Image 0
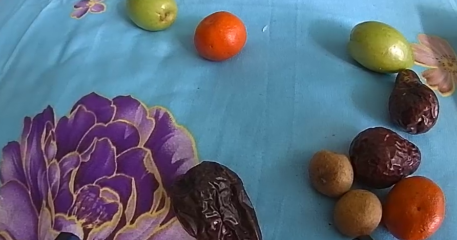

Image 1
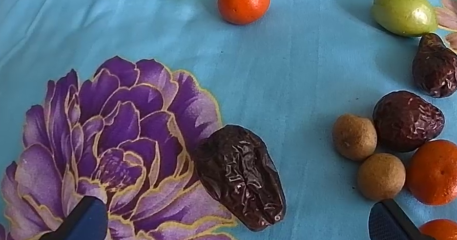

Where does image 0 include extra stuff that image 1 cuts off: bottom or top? top
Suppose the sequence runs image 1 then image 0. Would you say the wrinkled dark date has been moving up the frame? no
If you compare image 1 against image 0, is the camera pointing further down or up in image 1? down
